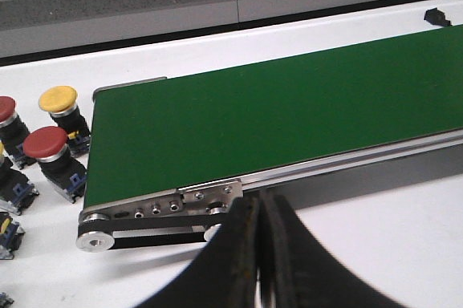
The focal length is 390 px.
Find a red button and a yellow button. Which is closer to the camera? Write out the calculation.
Red button: at (45, 142), depth ≈ 36.4 cm
Yellow button: at (59, 98), depth ≈ 40.7 cm
Comparison: 36.4 < 40.7
Closer to the camera: red button
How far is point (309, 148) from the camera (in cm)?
34.6
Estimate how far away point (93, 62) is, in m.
0.572
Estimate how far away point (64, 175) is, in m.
0.383
